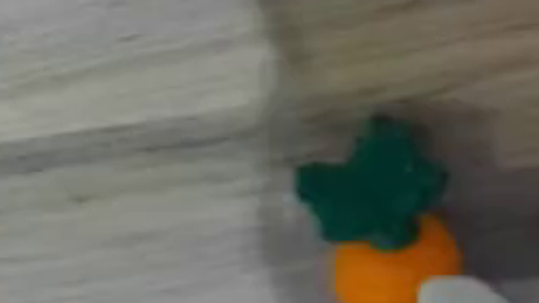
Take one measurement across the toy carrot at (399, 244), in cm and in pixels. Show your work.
Actual span ≈ 2.9 cm
Edges: (333, 270), (443, 227)
Span in the image = √((443 − 333)² + (270 − 227)²) = 118 px
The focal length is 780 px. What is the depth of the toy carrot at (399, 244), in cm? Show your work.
Distance from the camera = focal length × actual span ÷ span in the image = 780 × 2.9 ÷ 118 = 19.2 cm
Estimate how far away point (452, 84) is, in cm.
17.7
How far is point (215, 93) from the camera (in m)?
0.175
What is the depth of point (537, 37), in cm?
17.4
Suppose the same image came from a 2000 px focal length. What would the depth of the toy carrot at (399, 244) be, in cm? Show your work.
Distance from the camera = focal length × actual span ÷ span in the image = 2000 × 2.9 ÷ 118 = 49.2 cm
